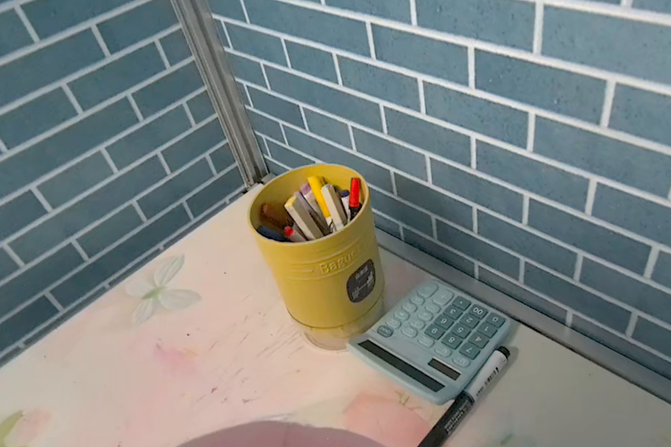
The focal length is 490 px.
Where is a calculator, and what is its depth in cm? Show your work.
Position in the image: (436, 336)
Endpoints: (395, 306), (477, 372)
Size in pixels = √((477 − 395)² + (372 − 306)²) = 105 px
Real size ≈ 11.7 cm
Depth = focal length × real size ÷ size in pixels = 490 × 11.7 ÷ 105 = 54.6 cm
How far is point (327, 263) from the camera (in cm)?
45.1
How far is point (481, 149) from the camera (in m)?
0.48
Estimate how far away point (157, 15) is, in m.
0.64
